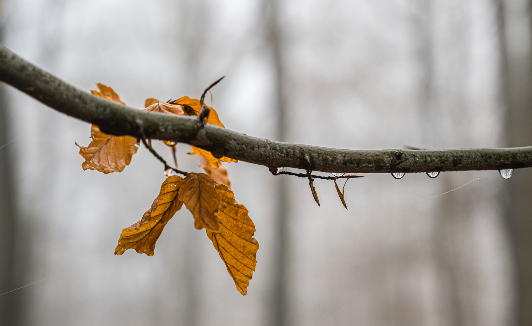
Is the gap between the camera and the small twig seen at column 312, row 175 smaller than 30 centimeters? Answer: yep
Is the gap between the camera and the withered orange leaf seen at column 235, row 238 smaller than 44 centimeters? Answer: yep
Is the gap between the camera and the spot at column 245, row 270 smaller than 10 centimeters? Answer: nope
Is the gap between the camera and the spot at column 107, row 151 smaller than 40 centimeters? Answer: yep
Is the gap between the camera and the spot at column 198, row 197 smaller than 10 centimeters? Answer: nope
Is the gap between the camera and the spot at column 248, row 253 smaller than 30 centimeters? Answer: yep
